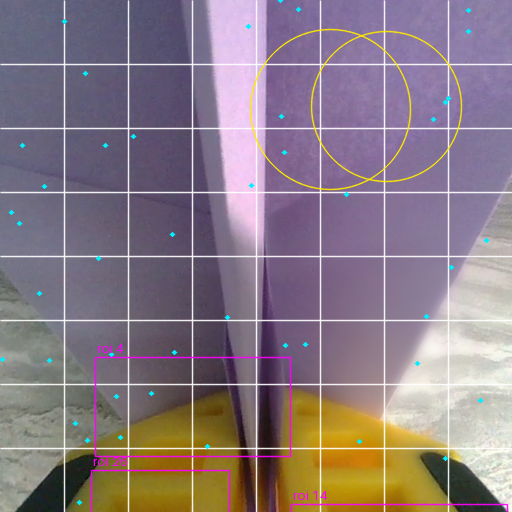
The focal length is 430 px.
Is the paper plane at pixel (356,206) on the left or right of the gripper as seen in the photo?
right
